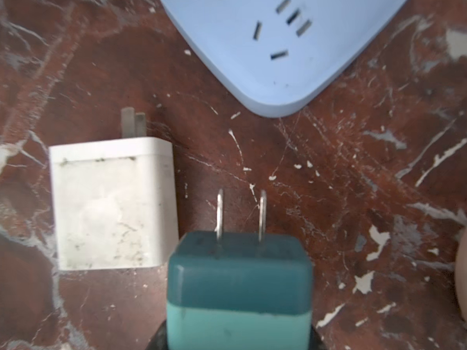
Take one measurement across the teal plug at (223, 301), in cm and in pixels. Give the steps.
Actual size ≈ 3.9 cm
Endpoints: (167, 300), (311, 304)
Size in pixels = √((311 − 167)² + (304 − 300)²) = 144 px
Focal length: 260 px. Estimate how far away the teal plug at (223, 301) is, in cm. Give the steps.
Depth = focal length × actual size / size in pixels = 260 × 3.9 / 144 = 7.0 cm
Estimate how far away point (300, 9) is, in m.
0.111
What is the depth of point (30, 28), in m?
0.158
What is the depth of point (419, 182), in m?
0.137
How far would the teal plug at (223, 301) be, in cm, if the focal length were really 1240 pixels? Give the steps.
Depth = focal length × actual size / size in pixels = 1240 × 3.9 / 144 = 33.6 cm
